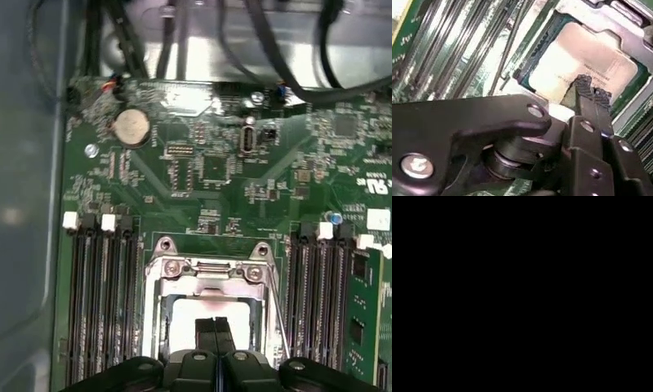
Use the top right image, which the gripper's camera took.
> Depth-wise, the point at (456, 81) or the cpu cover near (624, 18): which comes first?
cpu cover near (624, 18)
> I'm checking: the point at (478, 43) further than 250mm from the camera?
nope
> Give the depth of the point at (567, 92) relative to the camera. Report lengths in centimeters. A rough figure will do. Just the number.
15
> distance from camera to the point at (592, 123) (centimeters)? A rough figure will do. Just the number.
12
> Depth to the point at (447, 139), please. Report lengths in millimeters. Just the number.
84
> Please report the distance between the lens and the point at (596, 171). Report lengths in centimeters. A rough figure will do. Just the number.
9
